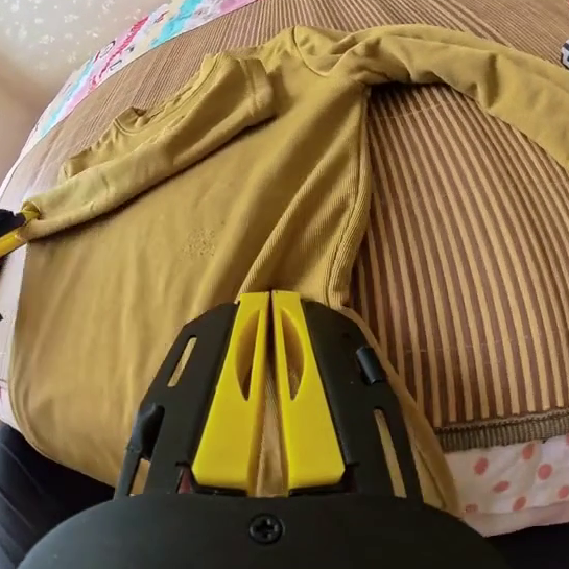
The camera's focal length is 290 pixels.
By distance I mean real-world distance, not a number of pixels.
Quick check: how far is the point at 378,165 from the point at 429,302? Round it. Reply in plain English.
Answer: A straight line from the point at 378,165 to the point at 429,302 would be 5 in long.
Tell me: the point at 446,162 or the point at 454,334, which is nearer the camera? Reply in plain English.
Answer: Looking at the point at 446,162 and the point at 454,334, what sits nearer the lens is the point at 454,334.
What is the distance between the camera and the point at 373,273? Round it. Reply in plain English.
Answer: In this image, the depth of the point at 373,273 is roughly 7 in.
